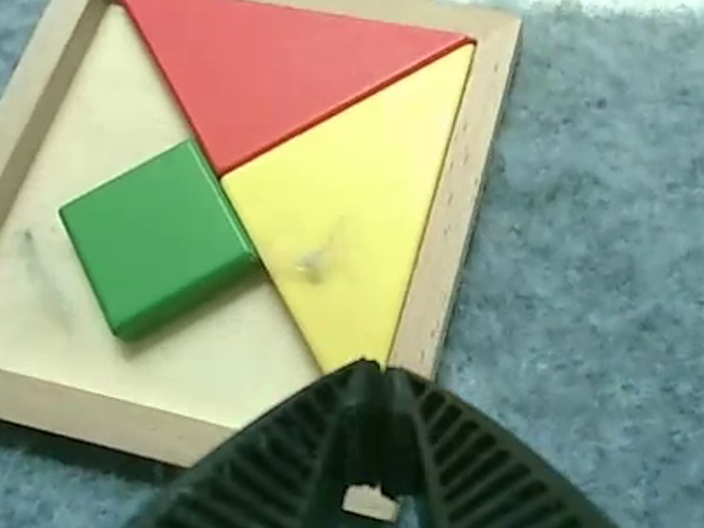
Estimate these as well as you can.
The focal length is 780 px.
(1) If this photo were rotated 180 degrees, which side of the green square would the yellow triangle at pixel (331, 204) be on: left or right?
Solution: left
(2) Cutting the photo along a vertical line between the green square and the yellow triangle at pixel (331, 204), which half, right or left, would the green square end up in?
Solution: left
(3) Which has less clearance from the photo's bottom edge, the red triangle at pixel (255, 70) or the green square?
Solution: the green square
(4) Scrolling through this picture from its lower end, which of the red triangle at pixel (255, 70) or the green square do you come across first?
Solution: the green square
